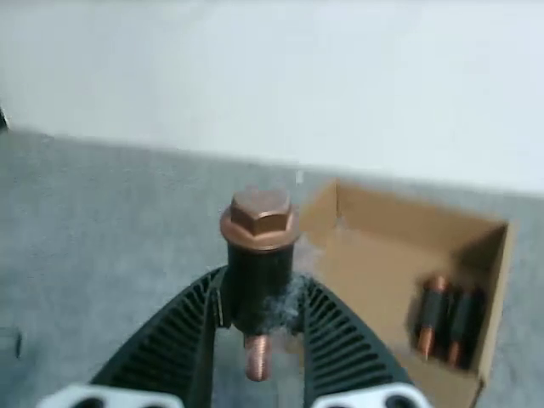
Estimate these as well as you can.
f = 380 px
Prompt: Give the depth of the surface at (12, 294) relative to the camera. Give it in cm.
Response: Maybe 31.4 centimeters.

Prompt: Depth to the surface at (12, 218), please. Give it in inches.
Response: Somewhere near 16.5 inches.

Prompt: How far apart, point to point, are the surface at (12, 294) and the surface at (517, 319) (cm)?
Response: approx 38.9 centimeters

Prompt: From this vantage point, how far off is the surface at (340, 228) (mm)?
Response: That's 370 millimeters.

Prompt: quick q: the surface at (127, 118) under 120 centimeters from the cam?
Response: Yes

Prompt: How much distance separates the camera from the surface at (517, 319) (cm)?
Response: 27.0 centimeters, roughly.

